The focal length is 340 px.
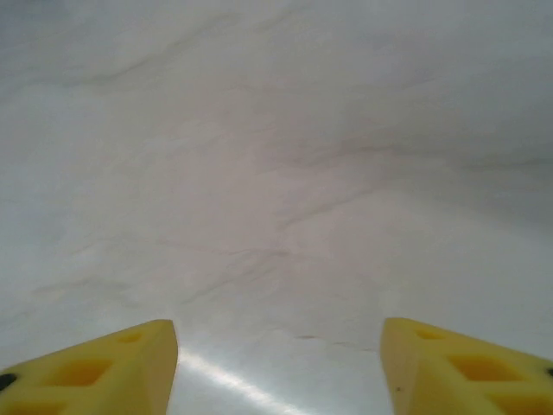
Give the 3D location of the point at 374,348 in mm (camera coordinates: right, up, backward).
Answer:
(60, -83, -199)

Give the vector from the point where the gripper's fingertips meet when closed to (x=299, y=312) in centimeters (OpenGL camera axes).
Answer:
(1.6, -3.1, -12.3)

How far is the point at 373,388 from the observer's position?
197 mm

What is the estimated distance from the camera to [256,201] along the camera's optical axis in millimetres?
235

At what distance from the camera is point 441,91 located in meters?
0.202

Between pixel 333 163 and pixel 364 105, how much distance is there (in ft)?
0.136

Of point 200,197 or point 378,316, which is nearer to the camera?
point 378,316

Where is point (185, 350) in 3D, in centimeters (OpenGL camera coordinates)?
(-6.2, -10.1, -24.0)

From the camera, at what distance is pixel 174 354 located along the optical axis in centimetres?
9.3

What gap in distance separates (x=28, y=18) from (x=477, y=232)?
1.450ft

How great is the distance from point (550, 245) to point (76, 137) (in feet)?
1.159

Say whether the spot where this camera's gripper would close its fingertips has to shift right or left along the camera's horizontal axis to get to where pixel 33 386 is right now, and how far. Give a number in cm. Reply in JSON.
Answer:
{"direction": "left", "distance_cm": 4.4}

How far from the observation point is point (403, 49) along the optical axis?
213 millimetres

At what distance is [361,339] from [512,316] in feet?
0.265

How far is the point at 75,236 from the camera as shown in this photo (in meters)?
0.287

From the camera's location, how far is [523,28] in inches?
7.54

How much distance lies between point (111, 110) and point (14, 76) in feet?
0.461

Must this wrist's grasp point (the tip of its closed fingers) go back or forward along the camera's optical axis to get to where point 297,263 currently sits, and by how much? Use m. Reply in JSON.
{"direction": "forward", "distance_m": 0.127}

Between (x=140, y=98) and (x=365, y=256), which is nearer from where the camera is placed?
(x=365, y=256)

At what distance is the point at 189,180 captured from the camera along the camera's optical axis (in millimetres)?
255

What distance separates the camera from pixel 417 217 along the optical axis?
19.9 centimetres

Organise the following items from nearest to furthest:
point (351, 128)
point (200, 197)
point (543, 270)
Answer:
point (543, 270)
point (351, 128)
point (200, 197)

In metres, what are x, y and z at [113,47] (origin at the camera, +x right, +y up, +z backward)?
(-0.140, 0.143, -0.297)

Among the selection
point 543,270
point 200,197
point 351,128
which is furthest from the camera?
point 200,197

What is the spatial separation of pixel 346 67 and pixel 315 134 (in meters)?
0.049

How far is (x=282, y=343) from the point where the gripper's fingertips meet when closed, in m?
0.135

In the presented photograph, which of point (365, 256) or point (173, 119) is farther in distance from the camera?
point (173, 119)
